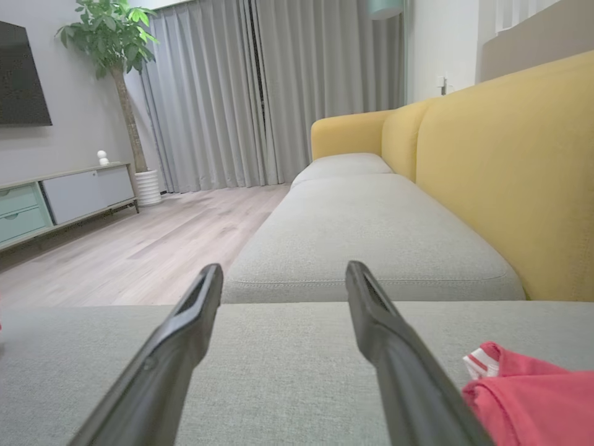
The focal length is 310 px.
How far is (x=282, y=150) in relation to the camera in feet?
12.005

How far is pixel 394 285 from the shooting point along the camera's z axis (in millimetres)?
527

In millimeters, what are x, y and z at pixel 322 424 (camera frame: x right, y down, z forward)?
(20, 153, 220)

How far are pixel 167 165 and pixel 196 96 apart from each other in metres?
0.907

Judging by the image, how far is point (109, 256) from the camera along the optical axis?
180.6 cm

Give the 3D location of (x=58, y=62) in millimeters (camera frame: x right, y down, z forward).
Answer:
(-2041, -1382, 2549)

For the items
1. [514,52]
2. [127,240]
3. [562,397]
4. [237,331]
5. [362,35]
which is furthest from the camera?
[362,35]

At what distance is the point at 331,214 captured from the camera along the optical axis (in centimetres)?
83.1

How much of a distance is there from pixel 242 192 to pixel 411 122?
2.202 meters

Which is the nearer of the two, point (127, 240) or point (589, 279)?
point (589, 279)

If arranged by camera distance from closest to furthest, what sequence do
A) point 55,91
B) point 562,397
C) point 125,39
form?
1. point 562,397
2. point 55,91
3. point 125,39

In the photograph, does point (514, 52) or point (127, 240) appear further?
point (127, 240)

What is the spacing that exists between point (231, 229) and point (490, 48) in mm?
1695

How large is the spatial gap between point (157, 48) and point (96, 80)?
0.888 m

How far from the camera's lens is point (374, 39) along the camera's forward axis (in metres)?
3.248

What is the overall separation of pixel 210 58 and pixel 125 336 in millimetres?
3768

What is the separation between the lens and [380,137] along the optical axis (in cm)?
260.9

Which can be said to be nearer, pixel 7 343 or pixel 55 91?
pixel 7 343

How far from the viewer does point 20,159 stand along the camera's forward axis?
7.018 ft

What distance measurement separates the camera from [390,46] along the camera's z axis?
3243mm

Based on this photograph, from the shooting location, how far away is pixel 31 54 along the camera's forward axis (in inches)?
86.63

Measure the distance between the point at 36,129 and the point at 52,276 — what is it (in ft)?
4.726

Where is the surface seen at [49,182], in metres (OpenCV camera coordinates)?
(-1.704, -0.284, 2.012)
